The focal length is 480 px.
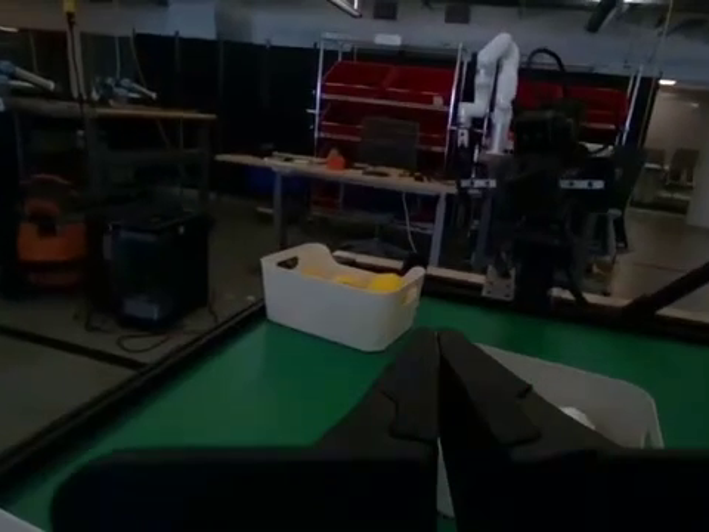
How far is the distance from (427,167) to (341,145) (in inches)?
28.05

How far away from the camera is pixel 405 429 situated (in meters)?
0.062

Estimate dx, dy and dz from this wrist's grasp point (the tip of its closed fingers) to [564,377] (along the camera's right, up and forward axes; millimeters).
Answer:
(164, -78, 295)

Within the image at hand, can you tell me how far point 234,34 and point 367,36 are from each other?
110.5cm

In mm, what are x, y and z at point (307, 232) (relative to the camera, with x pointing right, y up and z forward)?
(-348, 254, 3730)

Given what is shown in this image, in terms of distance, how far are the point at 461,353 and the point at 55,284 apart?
3.087 m

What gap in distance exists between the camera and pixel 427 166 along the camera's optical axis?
3.410m

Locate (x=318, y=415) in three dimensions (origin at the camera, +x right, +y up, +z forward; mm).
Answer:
(-34, -146, 468)

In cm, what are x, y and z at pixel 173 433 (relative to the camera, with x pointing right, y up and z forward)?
(-15.8, -14.8, 43.5)

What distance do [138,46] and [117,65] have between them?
9.47 inches

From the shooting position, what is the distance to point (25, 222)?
8.596ft

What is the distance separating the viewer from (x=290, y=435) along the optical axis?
1.446 ft

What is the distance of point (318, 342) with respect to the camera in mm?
616

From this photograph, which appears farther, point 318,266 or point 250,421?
point 318,266

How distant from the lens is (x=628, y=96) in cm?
328.7

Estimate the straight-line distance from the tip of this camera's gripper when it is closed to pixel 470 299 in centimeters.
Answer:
68.5

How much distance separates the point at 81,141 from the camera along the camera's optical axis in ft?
10.633

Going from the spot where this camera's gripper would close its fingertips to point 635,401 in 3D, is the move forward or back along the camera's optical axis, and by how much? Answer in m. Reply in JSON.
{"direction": "forward", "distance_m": 0.275}

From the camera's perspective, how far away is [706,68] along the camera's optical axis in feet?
11.123

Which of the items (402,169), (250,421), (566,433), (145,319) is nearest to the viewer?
(566,433)

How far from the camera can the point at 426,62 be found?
11.920ft

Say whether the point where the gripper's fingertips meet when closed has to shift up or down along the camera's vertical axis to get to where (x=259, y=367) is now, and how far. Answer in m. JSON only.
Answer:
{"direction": "down", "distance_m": 0.095}

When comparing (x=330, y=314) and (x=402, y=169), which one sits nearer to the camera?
(x=330, y=314)

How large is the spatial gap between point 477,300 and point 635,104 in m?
3.437

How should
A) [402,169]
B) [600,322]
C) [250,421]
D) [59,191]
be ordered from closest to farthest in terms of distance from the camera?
[250,421]
[600,322]
[59,191]
[402,169]

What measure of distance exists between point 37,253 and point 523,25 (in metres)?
3.591

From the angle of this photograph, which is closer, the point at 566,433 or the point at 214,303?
the point at 566,433
